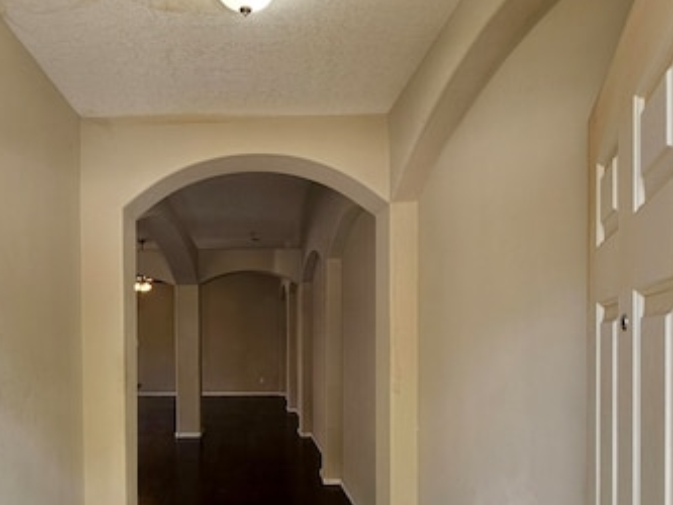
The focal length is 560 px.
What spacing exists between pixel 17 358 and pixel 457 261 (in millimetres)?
1799

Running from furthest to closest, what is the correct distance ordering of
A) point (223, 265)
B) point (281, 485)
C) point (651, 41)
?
point (223, 265), point (281, 485), point (651, 41)

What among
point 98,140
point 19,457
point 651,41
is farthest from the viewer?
point 98,140

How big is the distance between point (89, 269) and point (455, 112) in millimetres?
1879

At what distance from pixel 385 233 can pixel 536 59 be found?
1360 millimetres

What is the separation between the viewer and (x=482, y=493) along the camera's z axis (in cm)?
212

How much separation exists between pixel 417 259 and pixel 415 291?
17 cm

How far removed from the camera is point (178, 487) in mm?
4894

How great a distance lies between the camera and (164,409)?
33.6 ft

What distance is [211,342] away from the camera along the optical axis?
12.1 meters

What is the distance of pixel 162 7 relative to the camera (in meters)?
1.99

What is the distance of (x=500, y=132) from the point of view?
2.14 metres

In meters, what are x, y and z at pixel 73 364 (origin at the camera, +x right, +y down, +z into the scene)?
(-1.31, 0.56, 2.58)

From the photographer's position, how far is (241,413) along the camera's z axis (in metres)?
9.78

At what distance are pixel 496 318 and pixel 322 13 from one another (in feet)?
4.04

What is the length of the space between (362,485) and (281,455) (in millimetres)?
2451

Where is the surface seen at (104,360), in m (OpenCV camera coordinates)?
(-1.22, 0.57, 2.75)

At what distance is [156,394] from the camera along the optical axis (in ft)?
39.6

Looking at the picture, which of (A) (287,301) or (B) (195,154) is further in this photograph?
(A) (287,301)

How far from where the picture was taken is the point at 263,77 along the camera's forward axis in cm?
256

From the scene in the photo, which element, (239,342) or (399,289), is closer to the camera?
(399,289)

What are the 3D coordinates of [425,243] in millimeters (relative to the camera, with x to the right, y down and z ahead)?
(414, -22, 2933)

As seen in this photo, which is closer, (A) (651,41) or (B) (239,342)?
(A) (651,41)
